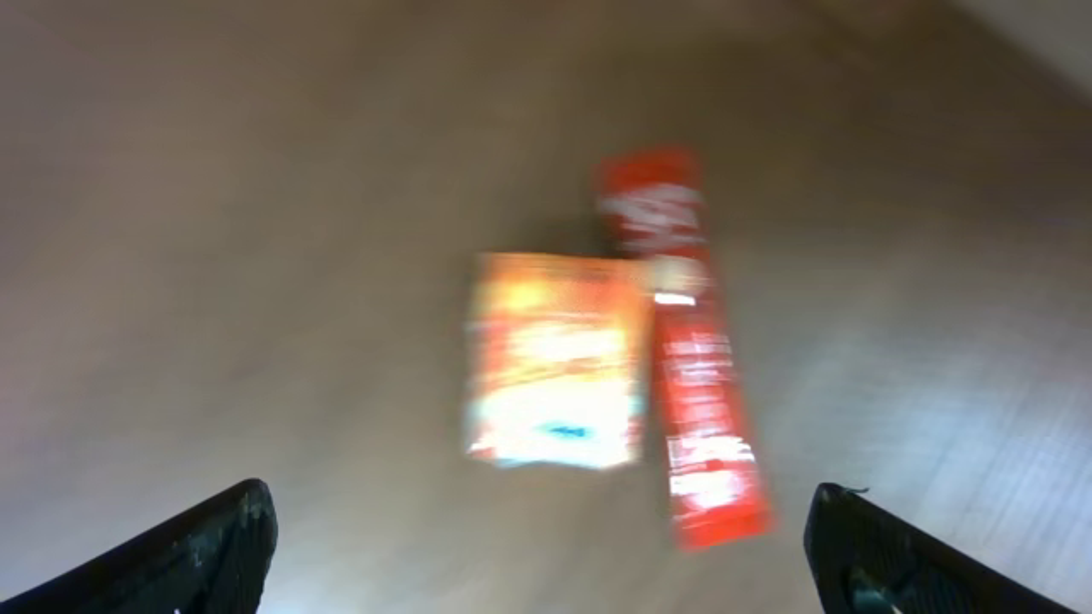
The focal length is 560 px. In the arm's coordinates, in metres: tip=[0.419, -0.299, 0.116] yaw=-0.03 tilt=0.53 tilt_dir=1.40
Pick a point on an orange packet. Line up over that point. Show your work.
Orange packet: pixel (555, 357)
Spot straight below the gripper: (519, 432)
Offset right in the picture: about 0.012 m
Offset up in the picture: about 0.026 m
Picture right, in the arm's axes = (cos(yaw), sin(yaw)) = (cos(-0.03), sin(-0.03)) = (1.000, -0.030)
Picture up, in the arm's axes = (-sin(yaw), cos(yaw)) = (0.030, 1.000)
Move = offset right * picture right + offset up * picture up = 0.012 * (1.000, -0.030) + 0.026 * (0.030, 1.000) = (0.013, 0.026) m
New position = tip + move = (0.419, -0.299) + (0.013, 0.026) = (0.432, -0.273) m
Distance to move = sqrt(0.013^2 + 0.026^2) = 0.029 m
Already lined up (within 0.02 m)? 0.029 >= 0.02, so no
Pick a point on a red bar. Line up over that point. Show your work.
Red bar: pixel (685, 369)
Spot straight below the gripper: (519, 432)
Offset right in the picture: about 0.065 m
Offset up in the picture: about 0.022 m
Picture right, in the arm's axes = (cos(yaw), sin(yaw)) = (cos(-0.03), sin(-0.03)) = (1.000, -0.030)
Picture up, in the arm's axes = (-sin(yaw), cos(yaw)) = (0.030, 1.000)
Move = offset right * picture right + offset up * picture up = 0.065 * (1.000, -0.030) + 0.022 * (0.030, 1.000) = (0.066, 0.020) m
New position = tip + move = (0.419, -0.299) + (0.066, 0.020) = (0.485, -0.279) m
Distance to move = sqrt(0.066^2 + 0.020^2) = 0.069 m
Already lined up (within 0.02 m)? 0.069 >= 0.02, so no
